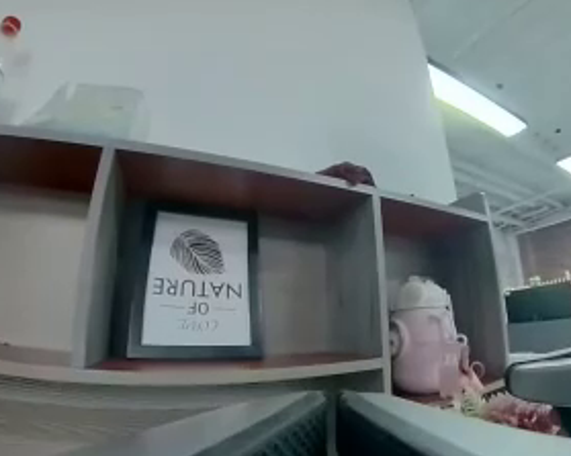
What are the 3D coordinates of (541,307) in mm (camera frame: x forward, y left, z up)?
(1853, -1958, -604)

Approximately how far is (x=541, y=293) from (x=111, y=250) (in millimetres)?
2704

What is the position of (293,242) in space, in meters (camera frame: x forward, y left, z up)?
(0.469, -0.012, -0.022)

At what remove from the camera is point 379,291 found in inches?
13.64

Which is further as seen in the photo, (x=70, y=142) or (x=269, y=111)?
(x=269, y=111)

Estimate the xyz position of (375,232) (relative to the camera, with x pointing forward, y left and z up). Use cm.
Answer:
(37.0, -11.1, -0.4)

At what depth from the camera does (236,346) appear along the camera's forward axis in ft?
1.155

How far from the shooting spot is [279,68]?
1.856 feet

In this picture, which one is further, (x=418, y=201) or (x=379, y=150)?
(x=379, y=150)

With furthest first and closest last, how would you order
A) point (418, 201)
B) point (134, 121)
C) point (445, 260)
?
point (445, 260), point (418, 201), point (134, 121)

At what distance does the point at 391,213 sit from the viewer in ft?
1.446

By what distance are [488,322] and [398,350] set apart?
19.2 cm

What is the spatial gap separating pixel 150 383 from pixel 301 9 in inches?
30.69

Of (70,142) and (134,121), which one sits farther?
(134,121)

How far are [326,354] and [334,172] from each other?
0.785 feet

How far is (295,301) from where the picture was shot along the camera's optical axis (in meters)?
0.442

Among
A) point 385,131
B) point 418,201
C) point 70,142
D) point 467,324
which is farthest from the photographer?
point 385,131

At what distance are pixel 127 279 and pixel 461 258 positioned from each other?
53.2 cm

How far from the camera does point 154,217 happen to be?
393 mm

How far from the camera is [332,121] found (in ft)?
1.883

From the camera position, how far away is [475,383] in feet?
1.138

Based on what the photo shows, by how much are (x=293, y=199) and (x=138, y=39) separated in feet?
1.293

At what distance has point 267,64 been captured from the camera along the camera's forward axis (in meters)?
0.557
